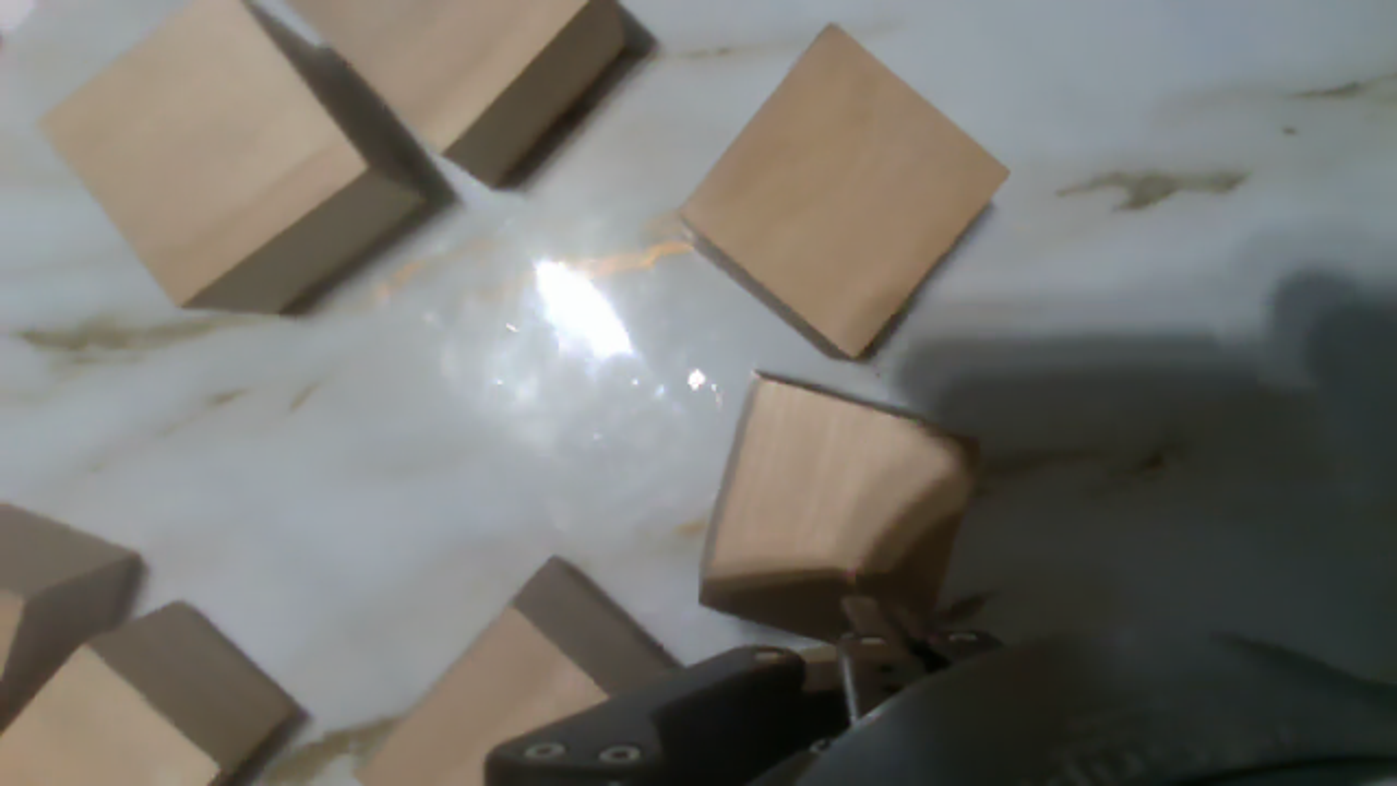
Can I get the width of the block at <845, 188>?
5.7 centimeters

